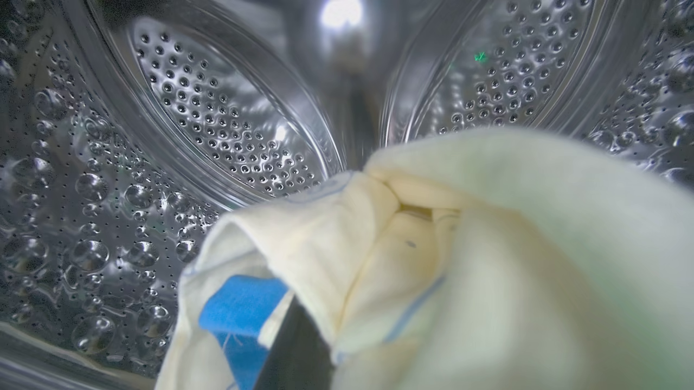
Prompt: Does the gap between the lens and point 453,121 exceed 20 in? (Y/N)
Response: N

